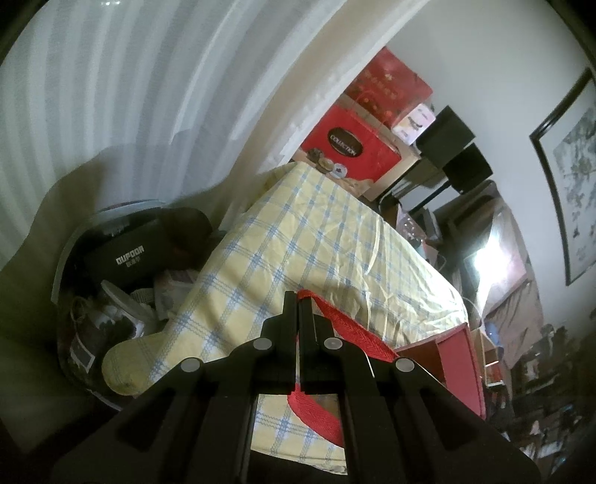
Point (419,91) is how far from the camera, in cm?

approximately 53.1 centimetres

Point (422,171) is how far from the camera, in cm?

approximately 108.2 centimetres

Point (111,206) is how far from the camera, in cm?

approximately 31.3 centimetres

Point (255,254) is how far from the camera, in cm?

approximately 23.8 centimetres

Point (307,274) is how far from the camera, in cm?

approximately 26.3 centimetres

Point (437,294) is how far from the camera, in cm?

approximately 39.8 centimetres

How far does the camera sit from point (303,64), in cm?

approximately 26.5 centimetres

